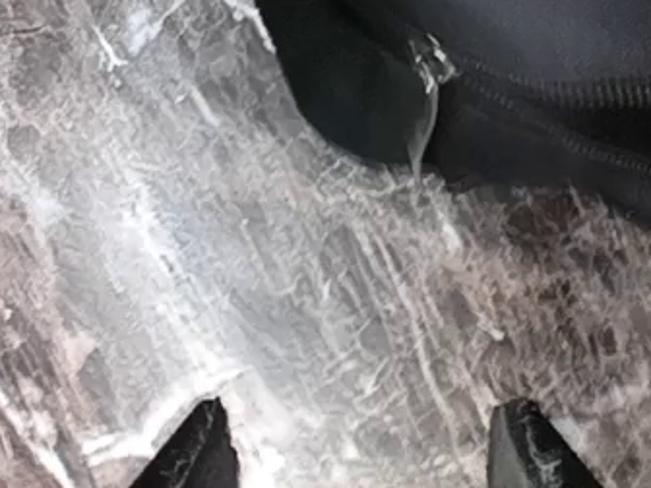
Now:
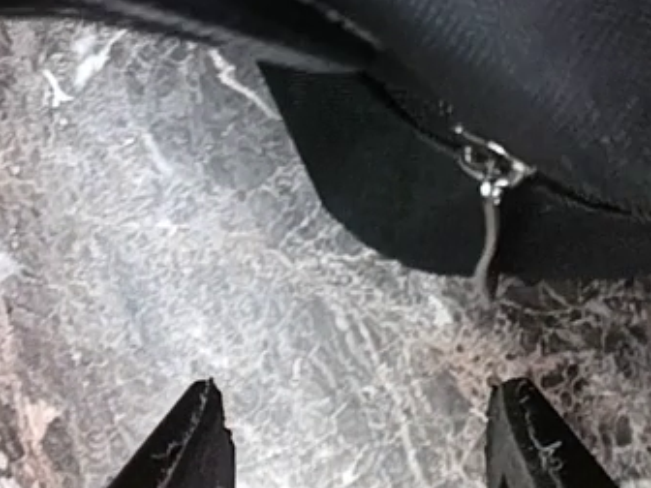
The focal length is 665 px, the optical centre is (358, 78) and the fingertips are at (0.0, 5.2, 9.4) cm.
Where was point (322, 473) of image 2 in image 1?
[346, 385]
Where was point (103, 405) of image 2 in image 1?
[144, 333]
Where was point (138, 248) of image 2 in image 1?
[185, 190]
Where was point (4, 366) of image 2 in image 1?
[47, 304]
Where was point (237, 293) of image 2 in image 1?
[275, 225]
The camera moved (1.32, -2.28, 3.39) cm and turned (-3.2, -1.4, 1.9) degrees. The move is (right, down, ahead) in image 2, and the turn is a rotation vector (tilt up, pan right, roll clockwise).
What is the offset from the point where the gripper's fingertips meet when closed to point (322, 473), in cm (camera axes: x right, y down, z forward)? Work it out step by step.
Match in image 1: (346, 385)
Lens distortion: too large to triangulate
Estimated depth ~ 15.2 cm
Right of the camera ~ -0.9 cm
Down from the camera ~ 10.3 cm
Offset = (right, down, depth) - fingertips = (-0.9, 10.3, 15.2) - (0.0, 5.2, 9.4) = (-0.9, 5.1, 5.8) cm
Between the fingers? no
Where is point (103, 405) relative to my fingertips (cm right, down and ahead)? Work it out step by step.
Match in image 1: (144, 333)
Lens distortion: too large to triangulate
Estimated depth ~ 17.2 cm
Right of the camera ~ -7.6 cm
Down from the camera ~ 9.8 cm
Offset = (right, down, depth) - fingertips = (-7.6, 9.8, 17.2) - (0.0, 5.2, 9.4) = (-7.6, 4.6, 7.8) cm
Between the fingers? no
